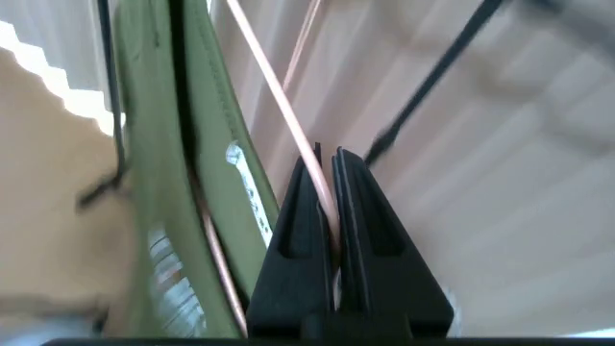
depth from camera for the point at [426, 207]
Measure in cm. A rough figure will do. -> 99
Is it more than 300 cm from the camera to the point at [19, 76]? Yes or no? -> No
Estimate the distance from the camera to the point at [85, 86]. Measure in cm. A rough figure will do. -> 121
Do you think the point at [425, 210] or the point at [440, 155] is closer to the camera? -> point at [440, 155]
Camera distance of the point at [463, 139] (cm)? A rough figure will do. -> 78
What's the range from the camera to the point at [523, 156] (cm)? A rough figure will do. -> 75
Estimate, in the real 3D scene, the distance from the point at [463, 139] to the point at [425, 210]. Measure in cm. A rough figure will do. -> 30
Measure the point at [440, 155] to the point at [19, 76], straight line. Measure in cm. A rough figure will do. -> 170
